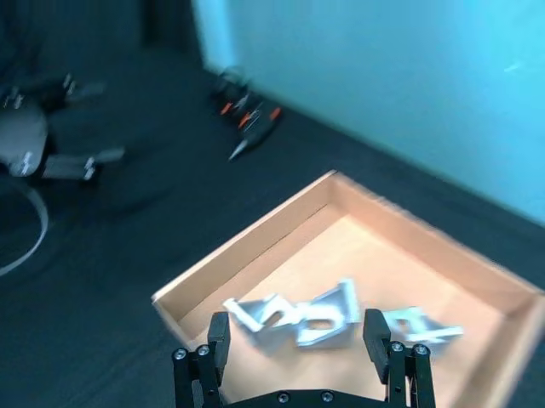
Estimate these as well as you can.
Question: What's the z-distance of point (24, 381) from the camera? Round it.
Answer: 24 centimetres

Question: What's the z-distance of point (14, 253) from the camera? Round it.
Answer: 32 centimetres

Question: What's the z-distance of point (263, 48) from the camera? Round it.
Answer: 91 centimetres

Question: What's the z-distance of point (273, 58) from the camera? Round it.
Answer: 90 centimetres

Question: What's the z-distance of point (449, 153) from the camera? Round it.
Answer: 66 centimetres

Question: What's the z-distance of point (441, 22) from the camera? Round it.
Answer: 55 centimetres

